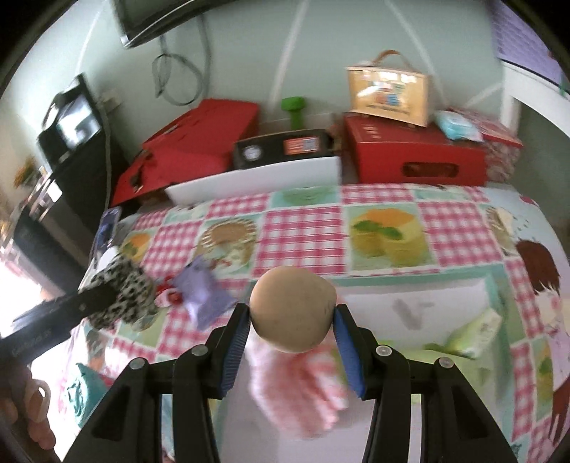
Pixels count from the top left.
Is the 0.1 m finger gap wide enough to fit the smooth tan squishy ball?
Yep
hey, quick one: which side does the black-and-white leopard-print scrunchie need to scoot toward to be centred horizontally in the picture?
Right
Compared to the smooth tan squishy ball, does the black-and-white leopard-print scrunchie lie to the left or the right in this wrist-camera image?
Left
